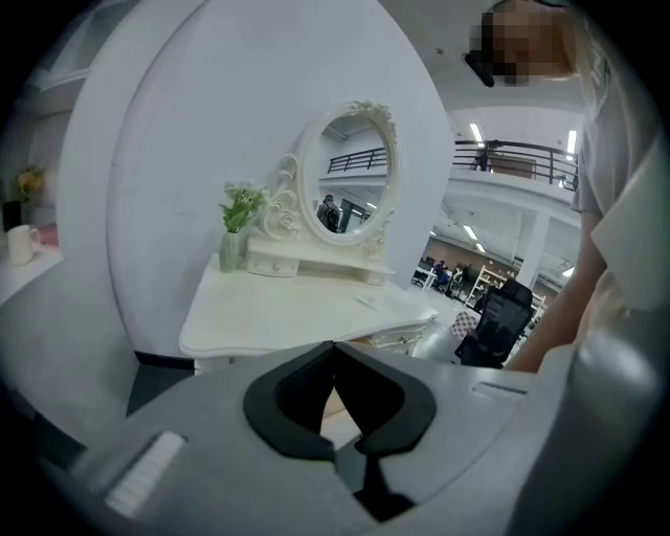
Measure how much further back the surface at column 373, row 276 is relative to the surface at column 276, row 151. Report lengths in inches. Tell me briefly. Around 11.8 in, I think.
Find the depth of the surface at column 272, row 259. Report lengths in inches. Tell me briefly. 19.7 in or so.
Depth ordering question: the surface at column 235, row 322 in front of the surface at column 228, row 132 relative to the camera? Yes
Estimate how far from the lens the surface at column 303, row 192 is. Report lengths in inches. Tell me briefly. 22.6 in or so.
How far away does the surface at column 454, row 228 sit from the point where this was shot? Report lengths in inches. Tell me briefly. 173.7 in from the camera.
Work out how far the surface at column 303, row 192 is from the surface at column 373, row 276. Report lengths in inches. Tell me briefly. Approximately 20.7 in.
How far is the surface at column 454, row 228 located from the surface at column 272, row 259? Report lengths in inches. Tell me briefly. Around 227.8 in.
